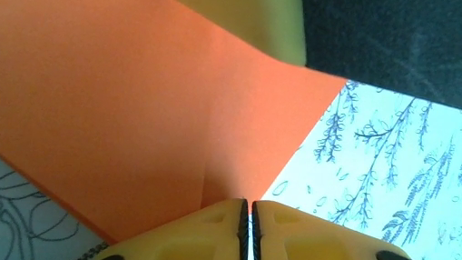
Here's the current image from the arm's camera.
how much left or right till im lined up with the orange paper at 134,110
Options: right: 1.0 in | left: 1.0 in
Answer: left: 1.0 in
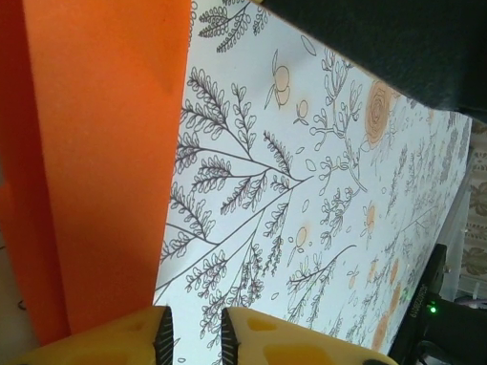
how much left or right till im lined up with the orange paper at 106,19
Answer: Left: 0.7 in.
